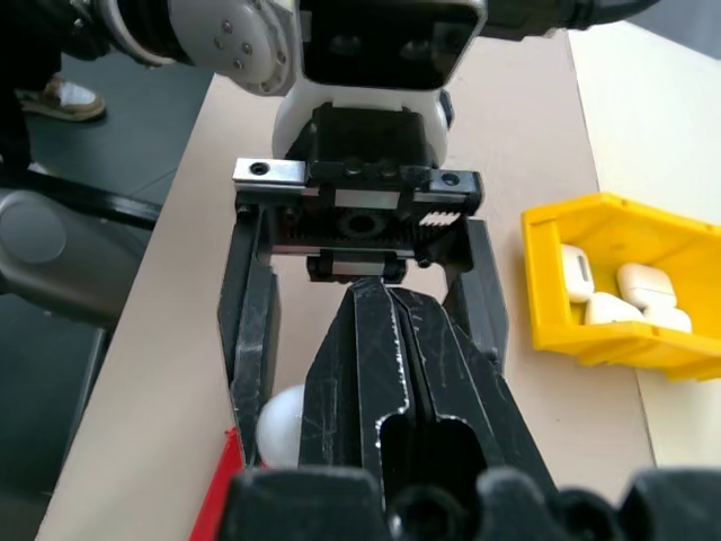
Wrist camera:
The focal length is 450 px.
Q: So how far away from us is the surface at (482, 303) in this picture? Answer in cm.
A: Close to 12.3 cm.
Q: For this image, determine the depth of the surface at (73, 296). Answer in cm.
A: Looks like 40.5 cm.
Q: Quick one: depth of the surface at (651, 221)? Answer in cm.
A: Maybe 33.7 cm.
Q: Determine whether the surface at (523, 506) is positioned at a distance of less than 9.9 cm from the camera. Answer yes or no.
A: Yes
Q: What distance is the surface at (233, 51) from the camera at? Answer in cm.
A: Roughly 20.4 cm from the viewpoint.
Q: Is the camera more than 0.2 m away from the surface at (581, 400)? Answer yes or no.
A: Yes
